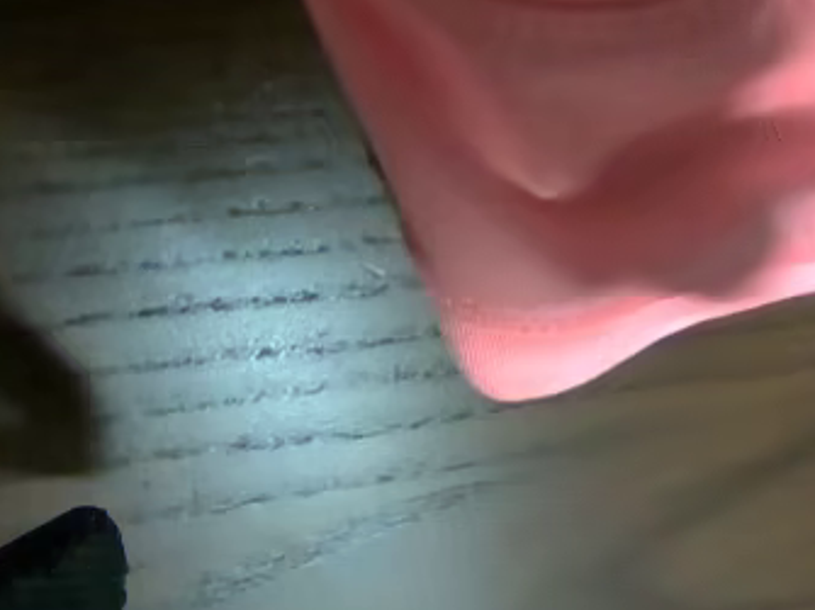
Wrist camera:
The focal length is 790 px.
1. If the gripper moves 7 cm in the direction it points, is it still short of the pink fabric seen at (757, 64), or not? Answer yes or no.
no
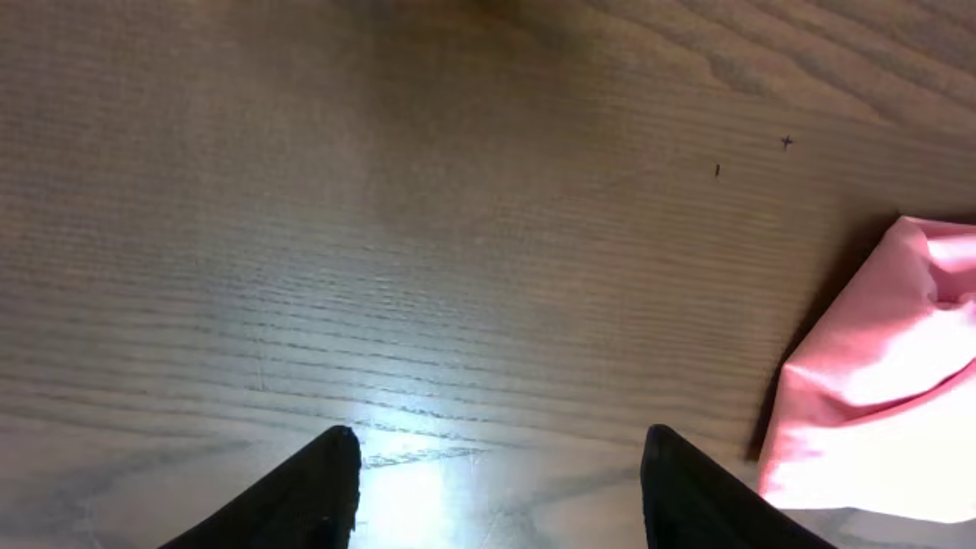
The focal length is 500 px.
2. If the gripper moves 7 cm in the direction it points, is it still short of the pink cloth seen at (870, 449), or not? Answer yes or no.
yes
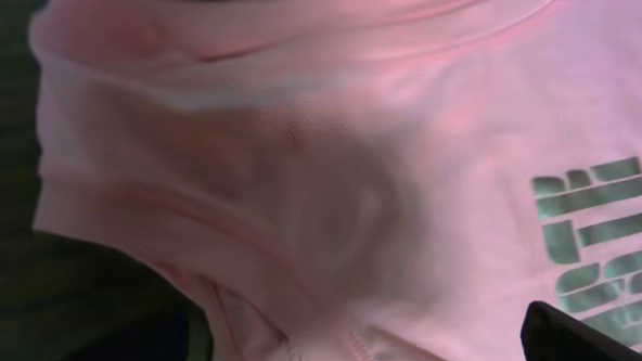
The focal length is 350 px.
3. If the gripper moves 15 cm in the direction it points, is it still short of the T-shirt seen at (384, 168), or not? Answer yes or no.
no
